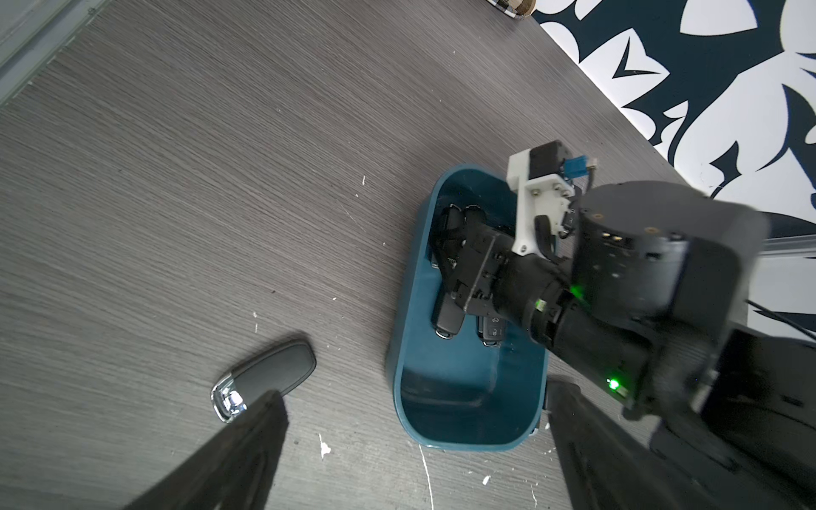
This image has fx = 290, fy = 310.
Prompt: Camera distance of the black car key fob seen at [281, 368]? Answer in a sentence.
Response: It's roughly 244 mm from the lens.

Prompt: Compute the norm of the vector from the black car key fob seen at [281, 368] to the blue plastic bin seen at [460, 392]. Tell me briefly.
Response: roughly 188 mm

